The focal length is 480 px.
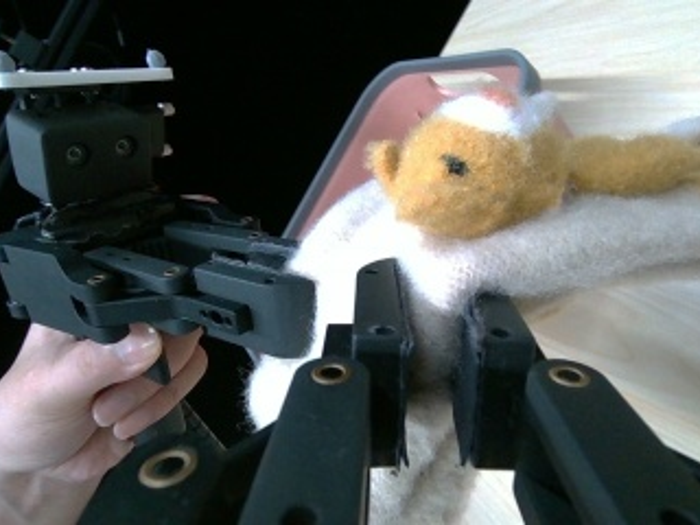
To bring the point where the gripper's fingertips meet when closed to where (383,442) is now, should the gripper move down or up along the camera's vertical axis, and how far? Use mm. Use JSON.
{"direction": "down", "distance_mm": 23}

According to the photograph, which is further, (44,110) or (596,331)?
(596,331)

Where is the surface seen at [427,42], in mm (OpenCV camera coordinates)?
(173, -486, 1039)

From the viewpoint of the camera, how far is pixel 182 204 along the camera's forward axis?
0.698 ft

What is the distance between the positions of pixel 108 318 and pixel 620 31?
0.38 meters

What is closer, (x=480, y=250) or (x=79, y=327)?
(x=480, y=250)

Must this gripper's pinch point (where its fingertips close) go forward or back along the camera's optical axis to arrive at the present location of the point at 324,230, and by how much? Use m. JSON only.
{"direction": "forward", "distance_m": 0.021}

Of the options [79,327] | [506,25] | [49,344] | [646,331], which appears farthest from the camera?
[506,25]

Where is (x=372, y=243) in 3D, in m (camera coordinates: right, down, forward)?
(0.006, -0.005, 0.121)

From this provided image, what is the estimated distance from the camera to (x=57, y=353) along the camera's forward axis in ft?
0.61

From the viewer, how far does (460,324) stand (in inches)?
3.52

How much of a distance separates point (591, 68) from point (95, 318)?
36.5 centimetres

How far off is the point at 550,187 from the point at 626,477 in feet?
0.20

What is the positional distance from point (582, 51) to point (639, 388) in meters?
0.26

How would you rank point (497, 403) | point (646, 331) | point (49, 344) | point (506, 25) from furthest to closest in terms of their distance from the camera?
point (506, 25) → point (646, 331) → point (49, 344) → point (497, 403)

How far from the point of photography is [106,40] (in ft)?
2.65

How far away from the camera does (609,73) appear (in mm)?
331

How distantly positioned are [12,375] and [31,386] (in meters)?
0.02

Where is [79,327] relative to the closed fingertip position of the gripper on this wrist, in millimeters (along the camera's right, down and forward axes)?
(-103, 15, 48)

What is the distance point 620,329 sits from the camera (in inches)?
9.97

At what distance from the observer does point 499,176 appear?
0.09m

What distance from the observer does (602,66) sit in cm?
33.9

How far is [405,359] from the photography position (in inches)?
2.88

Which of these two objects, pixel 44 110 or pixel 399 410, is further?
pixel 44 110

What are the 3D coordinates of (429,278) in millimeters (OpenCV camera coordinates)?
(16, 3, 94)

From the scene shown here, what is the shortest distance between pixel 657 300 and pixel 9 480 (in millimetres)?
323

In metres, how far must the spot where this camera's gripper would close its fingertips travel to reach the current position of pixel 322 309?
0.03
